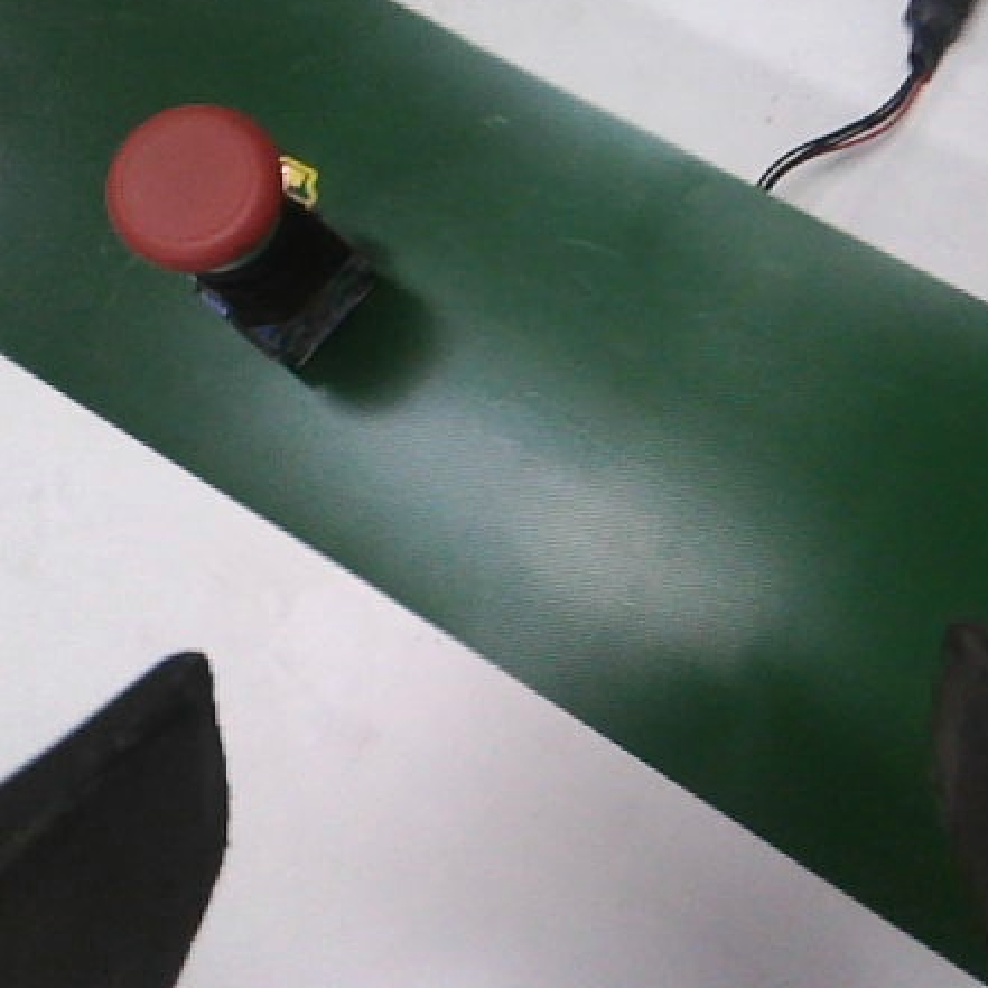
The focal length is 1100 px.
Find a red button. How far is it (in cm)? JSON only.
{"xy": [193, 182], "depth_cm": 21.6}
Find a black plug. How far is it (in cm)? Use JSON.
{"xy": [939, 7], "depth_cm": 36.6}
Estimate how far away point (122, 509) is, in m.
0.37
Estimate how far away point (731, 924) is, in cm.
32.7
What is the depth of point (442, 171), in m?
0.31
